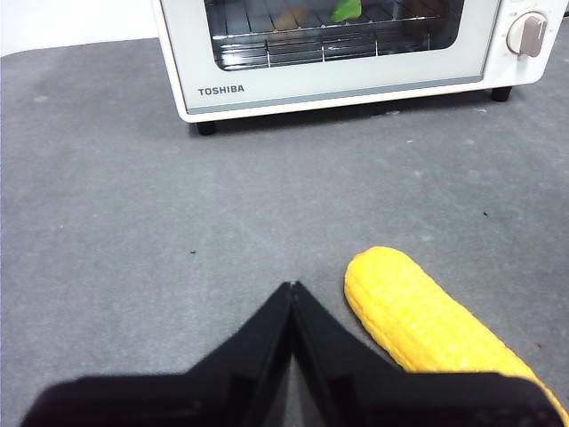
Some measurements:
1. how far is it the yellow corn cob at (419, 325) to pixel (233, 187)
21.0 cm
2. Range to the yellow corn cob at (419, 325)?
19.0 cm
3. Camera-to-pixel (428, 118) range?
42.5 cm
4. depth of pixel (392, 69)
38.8 cm
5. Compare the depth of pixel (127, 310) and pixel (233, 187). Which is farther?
pixel (233, 187)
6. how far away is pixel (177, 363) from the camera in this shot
22.9 cm
